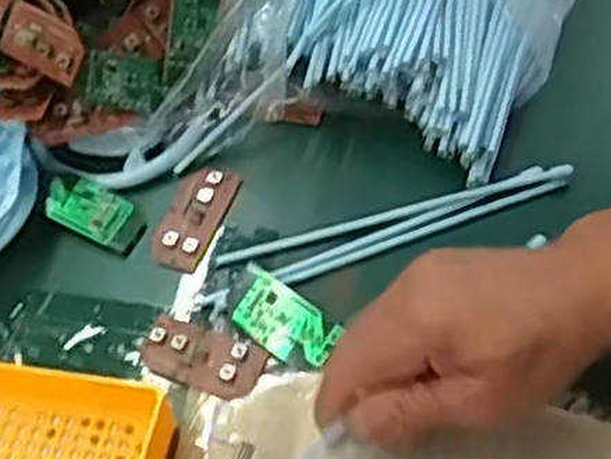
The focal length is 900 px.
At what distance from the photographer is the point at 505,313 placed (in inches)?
13.75

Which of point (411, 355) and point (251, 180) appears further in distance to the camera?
point (251, 180)

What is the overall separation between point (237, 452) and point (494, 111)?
0.719 feet

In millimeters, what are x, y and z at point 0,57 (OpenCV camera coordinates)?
(-158, -90, 473)

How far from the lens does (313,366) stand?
43.5 cm

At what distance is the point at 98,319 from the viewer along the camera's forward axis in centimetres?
46.8

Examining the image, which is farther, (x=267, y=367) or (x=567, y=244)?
(x=267, y=367)

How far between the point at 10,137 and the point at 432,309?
0.259 m

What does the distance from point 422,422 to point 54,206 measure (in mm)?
237

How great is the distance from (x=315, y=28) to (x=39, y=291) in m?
0.203

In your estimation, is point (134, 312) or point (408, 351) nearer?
point (408, 351)

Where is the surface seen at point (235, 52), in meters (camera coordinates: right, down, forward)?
(-0.040, -0.101, 0.509)

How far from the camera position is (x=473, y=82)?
0.482 meters

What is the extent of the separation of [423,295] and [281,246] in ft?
0.421

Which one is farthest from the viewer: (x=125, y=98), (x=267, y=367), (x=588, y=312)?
(x=125, y=98)

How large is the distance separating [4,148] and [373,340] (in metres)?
0.243

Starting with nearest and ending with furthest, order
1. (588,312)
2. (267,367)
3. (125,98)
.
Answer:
1. (588,312)
2. (267,367)
3. (125,98)

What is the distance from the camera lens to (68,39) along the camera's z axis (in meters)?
0.462

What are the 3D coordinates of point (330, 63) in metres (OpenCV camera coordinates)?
(0.014, -0.092, 0.491)

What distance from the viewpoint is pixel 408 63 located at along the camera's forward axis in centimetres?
48.0

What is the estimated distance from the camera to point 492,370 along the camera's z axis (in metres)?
0.344

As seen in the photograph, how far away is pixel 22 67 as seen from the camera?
0.471 metres

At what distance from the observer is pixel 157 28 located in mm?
501
